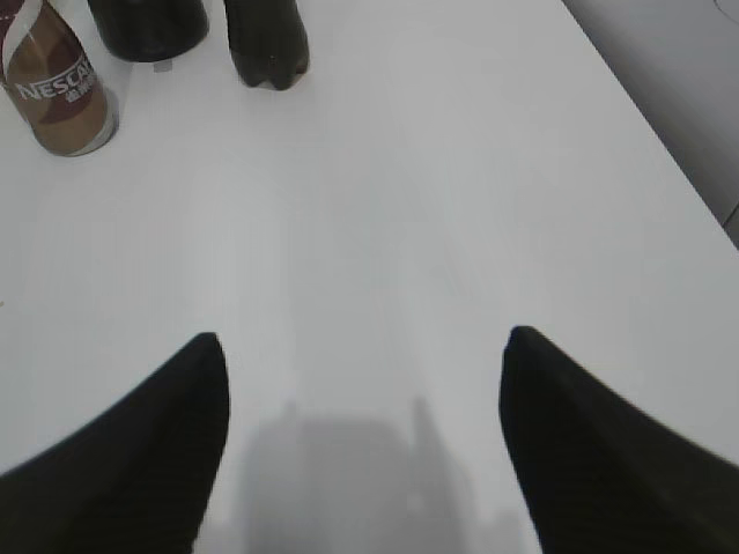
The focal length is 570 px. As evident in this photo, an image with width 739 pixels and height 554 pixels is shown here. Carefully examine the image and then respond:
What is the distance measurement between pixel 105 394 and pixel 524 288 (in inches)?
9.13

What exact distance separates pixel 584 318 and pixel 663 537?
0.265m

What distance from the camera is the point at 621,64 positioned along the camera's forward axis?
1.578 ft

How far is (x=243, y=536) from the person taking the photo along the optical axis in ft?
0.846

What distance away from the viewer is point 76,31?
49.1 cm

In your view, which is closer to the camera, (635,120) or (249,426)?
(249,426)

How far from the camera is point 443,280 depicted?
330 millimetres

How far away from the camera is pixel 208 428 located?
0.108 m

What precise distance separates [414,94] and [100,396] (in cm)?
29.3

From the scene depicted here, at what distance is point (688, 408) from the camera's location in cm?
28.2

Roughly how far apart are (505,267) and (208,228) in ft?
0.608

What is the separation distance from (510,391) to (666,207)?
0.293 meters

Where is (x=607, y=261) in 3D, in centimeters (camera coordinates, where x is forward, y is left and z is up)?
(33.3, -13.9, 0.9)

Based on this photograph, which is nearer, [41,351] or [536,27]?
[41,351]

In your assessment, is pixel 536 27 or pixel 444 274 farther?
pixel 536 27

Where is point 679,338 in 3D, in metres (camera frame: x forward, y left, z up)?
(0.303, -0.164, -0.032)

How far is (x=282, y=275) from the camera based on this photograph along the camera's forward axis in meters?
0.336

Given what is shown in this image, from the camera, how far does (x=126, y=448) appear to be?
0.257ft

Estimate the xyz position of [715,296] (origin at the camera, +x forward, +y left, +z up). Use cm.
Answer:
(31.6, -19.1, -1.1)

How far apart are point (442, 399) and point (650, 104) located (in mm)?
324

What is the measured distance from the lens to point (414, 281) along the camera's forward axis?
0.330m
